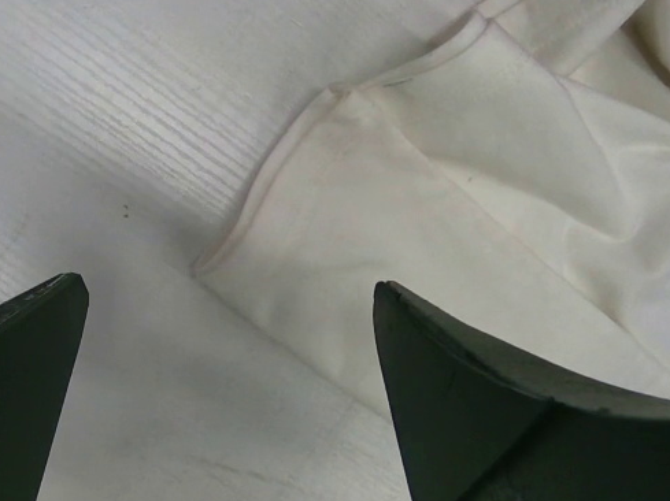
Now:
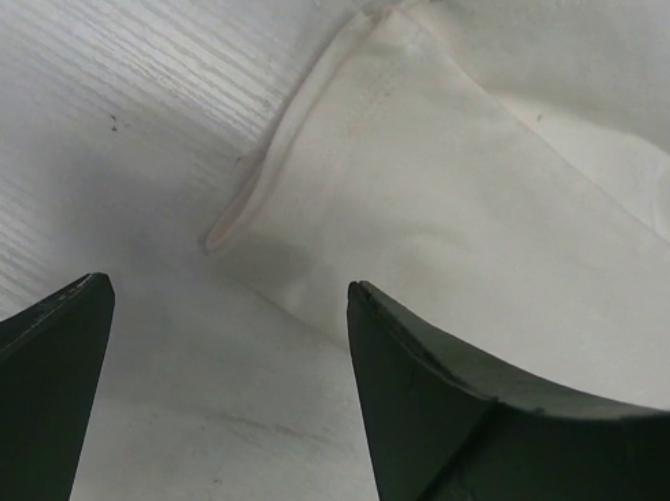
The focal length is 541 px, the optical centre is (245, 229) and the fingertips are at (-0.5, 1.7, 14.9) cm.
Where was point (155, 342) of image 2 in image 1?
[147, 389]
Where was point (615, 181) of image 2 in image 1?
[530, 234]
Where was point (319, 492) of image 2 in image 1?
out of view
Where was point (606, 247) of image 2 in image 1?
[523, 290]
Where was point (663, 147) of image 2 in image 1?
[568, 210]
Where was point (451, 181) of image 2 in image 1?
[396, 228]
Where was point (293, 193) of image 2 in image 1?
[268, 229]
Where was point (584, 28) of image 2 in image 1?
[500, 114]
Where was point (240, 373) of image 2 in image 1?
[219, 418]
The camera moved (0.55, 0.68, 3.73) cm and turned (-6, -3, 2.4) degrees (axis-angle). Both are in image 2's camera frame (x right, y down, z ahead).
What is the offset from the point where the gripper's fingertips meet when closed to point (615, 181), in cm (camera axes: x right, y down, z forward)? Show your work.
In image 1: (530, 234)
Lens distortion: small
Without the rotation = (530, 234) rotated by (6, 3, -2.4) degrees = (568, 163)
Parallax in x = 568 - 615 = -47 px
Pixels from centre = 568 - 245 = 323 px
Depth = (focal length * move right - pixels from centre * move ahead) / parallax = (541 * 0.55 - 323 * 3.73) / (-47) = (297.55 - 1204.79) / (-47) = -907.24 / (-47) = 19.3 cm
Right of the camera: about 13.5 cm
Down from the camera: about -1.7 cm
Offset = (right, down, depth) - fingertips = (13.5, -1.7, 19.3) - (-0.5, 1.7, 14.9) = (14.0, -3.4, 4.4) cm
Between the fingers? no
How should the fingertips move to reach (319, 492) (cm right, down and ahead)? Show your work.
In image 1: out of view, so can't triangulate
Depth by eye: about 19.1 cm
Right of the camera = (x - centre x) * depth / focal length = (319 - 245) * 19.1 / 541 = 2.6 cm
Down from the camera = (y - centre y) * depth / focal length = (492 - 229) * 19.1 / 541 = 9.3 cm
Offset = (right, down, depth) - fingertips = (2.6, 9.3, 19.1) - (-0.5, 1.7, 14.9) = (3.1, 7.6, 4.2) cm
Between the fingers? no
